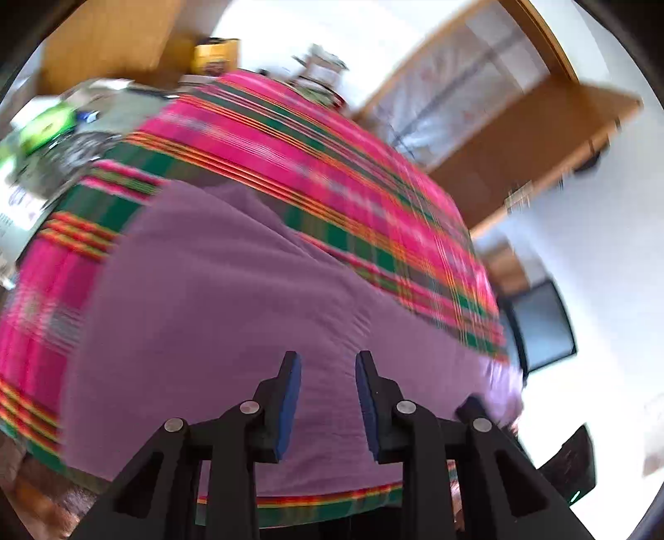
How far is pixel 328,474 from me, looking through this camera (centimeters)?
Roughly 16.0 cm from the viewpoint.
Which is more close to camera, pixel 507,139 or pixel 254,179?
Pixel 254,179 is closest.
Would you say pixel 348,436 is behind pixel 474,322, depth-wise, from the camera's view? Reply YES or NO.
NO
How distant is pixel 474,322 from pixel 333,270 (centimeters)?
About 33.0 cm apart.
Tell me whether pixel 333,270 is closer to the camera than pixel 499,119. Reply YES or NO.
YES
